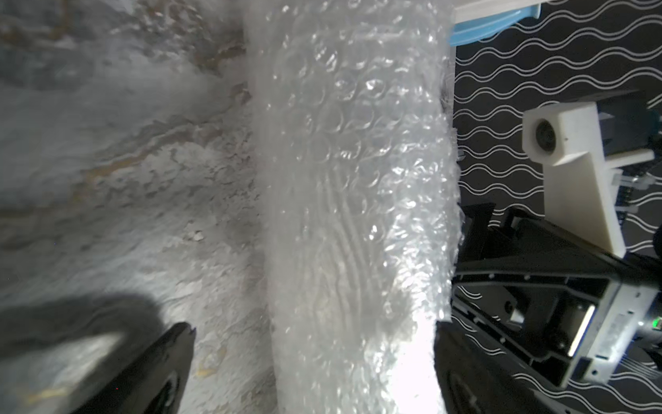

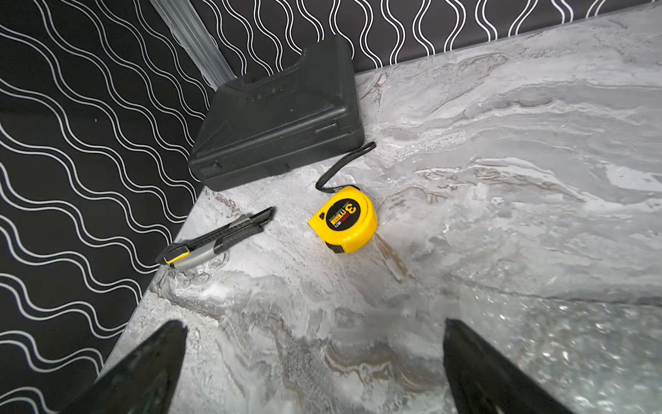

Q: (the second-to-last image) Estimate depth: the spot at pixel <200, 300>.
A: Approximately 108 mm.
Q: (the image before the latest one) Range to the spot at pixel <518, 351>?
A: The spot at pixel <518, 351> sits about 179 mm away.
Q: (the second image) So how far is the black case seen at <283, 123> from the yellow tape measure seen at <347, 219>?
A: Estimated: 145 mm.
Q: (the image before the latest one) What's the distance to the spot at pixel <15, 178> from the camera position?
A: Estimated at 61 mm.
